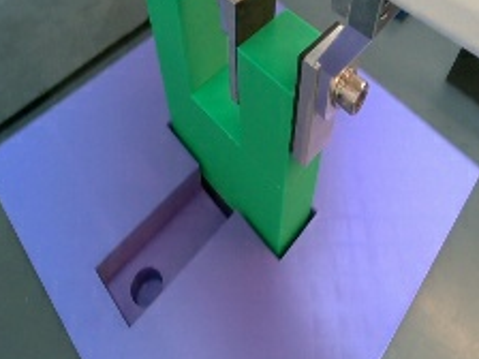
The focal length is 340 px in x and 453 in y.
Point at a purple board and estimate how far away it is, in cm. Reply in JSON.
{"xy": [246, 347], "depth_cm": 16.8}
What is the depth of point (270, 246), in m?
0.20
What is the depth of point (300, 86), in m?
0.12
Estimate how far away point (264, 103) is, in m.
0.14
